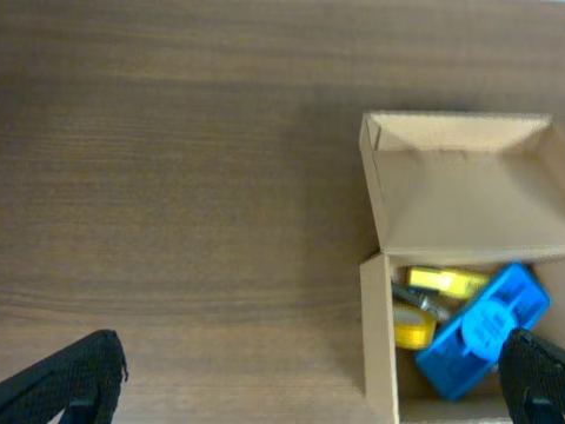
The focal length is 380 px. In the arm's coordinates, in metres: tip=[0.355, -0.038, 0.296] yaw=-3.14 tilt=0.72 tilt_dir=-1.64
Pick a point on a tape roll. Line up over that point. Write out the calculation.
Tape roll: at (414, 324)
Spot straight below the gripper: (294, 322)
Offset right in the image ≈ 0.112 m
Offset up in the image ≈ 0.000 m
Image right, in the arm's axes = (cos(yaw), sin(yaw)) = (cos(-3.14), sin(-3.14)) = (-1.000, -0.002)
Image up, in the arm's axes = (-sin(yaw), cos(yaw)) = (0.002, -1.000)
Move = offset right × image right + offset up × image up = 0.112 × (-1.000, -0.002) + 0.000 × (0.002, -1.000) = (-0.112, 0.000) m
Target = tip + move = (0.355, -0.038) + (-0.112, 0.000) = (0.243, -0.038) m
Distance to move = √((-0.112)² + 0.000²) = 0.112 m
Already lined up (within 0.02 m)? 0.112 ≥ 0.02, so no
